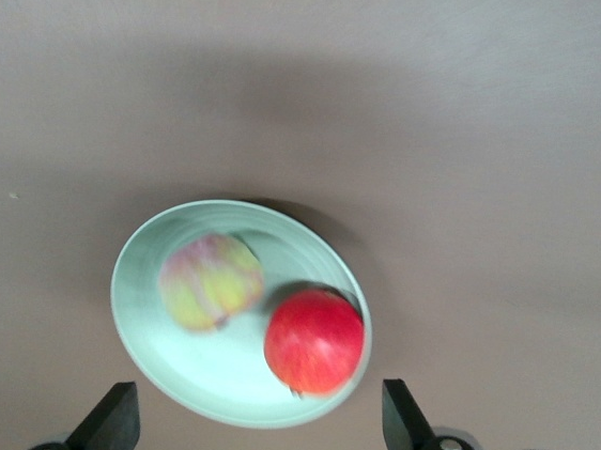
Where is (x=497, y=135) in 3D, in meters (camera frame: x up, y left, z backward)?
(0.059, -0.130, -0.278)

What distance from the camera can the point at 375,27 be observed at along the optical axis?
268 millimetres

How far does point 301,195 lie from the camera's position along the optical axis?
1.045ft

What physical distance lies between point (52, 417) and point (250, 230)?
373mm

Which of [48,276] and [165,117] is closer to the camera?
[165,117]

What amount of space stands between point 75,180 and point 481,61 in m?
0.33

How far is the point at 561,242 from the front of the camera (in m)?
0.29

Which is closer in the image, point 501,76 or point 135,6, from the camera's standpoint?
point 501,76

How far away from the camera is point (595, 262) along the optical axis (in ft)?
0.97

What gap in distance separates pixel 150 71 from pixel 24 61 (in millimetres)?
108

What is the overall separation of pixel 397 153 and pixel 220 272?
5.85 inches

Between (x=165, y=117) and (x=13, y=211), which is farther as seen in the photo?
(x=13, y=211)

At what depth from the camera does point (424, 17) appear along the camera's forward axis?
10.27 inches

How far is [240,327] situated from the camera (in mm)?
370

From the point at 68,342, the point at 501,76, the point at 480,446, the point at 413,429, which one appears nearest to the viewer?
the point at 413,429

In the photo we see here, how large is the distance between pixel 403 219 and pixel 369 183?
0.124 ft

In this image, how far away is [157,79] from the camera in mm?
306

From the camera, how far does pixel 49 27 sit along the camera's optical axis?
1.004ft

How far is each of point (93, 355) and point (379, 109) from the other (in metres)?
0.38

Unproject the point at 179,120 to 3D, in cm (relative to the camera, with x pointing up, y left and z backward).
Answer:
(8.0, 9.3, -31.4)

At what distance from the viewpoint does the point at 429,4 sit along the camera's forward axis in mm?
258

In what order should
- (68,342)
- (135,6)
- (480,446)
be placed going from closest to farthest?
(135,6) → (480,446) → (68,342)

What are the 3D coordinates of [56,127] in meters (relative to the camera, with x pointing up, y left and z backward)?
(0.080, 0.202, -0.336)
